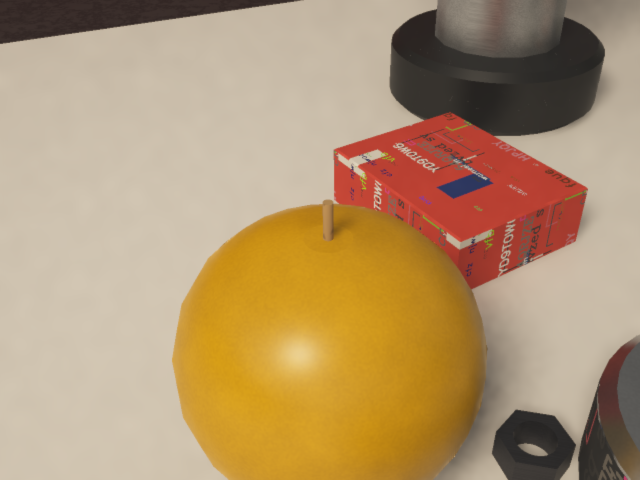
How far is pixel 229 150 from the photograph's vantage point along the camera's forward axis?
14.48 inches

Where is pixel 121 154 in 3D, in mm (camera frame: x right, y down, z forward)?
(-102, -44, 366)

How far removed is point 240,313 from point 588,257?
18.1 cm

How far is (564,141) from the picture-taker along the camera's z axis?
370mm

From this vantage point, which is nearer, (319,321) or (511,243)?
(319,321)

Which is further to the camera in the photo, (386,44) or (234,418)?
(386,44)

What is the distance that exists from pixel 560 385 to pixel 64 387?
0.535 feet

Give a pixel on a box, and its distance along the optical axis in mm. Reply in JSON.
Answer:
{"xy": [463, 193], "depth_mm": 279}

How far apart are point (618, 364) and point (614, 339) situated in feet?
0.199

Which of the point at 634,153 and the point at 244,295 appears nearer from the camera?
the point at 244,295

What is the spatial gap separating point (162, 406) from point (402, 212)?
117mm

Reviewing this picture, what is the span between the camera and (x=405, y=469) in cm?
16.2

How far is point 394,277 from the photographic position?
16.3 cm

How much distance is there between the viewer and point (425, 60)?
1.225 feet

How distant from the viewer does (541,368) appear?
240mm

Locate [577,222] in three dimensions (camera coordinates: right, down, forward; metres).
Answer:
(0.105, -0.007, 0.290)

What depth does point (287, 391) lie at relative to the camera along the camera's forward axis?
15.3 centimetres

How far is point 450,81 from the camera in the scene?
1.195ft
